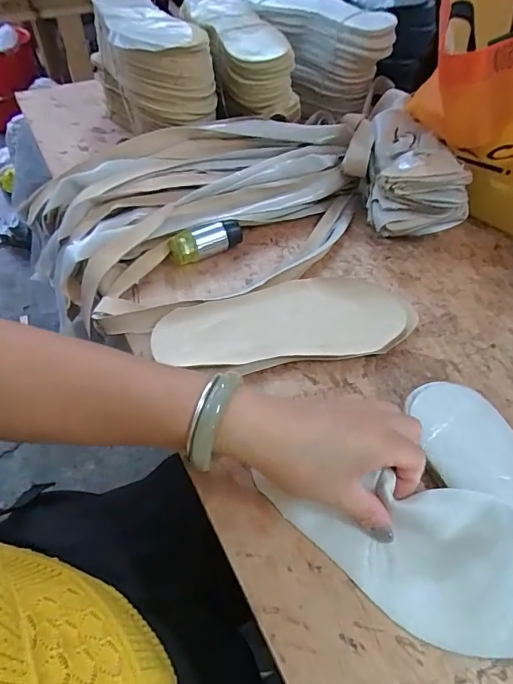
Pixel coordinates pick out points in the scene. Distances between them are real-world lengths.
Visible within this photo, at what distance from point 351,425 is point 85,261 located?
33.9 cm

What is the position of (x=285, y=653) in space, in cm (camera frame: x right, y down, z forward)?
(1.8, 19.4, 28.1)

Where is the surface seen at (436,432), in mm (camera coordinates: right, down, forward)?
(144, 72, 358)

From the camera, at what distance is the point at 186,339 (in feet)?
1.379

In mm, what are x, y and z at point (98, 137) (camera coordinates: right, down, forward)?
(-239, -309, 680)

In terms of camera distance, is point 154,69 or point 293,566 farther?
point 154,69

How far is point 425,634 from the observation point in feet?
0.945

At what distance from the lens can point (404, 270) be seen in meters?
0.508

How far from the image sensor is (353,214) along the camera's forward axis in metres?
0.553

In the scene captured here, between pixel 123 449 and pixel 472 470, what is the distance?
91.7 cm

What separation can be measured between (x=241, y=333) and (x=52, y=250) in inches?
11.71

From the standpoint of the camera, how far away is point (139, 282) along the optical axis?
0.478 m

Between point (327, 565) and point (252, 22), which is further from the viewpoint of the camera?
point (252, 22)

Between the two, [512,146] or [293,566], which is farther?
[512,146]

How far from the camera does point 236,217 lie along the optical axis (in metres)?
0.510

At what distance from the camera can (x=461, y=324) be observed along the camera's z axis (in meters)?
0.459

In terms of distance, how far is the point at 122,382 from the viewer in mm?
305

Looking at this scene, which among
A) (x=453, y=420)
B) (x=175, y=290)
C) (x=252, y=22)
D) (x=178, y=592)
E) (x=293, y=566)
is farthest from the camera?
(x=252, y=22)

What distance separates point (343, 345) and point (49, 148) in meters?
0.523

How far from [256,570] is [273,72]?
54.6cm

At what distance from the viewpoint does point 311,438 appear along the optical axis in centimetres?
28.5

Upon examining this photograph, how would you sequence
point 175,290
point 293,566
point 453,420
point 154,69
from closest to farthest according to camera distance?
point 293,566, point 453,420, point 175,290, point 154,69

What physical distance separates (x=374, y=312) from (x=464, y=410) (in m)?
0.126
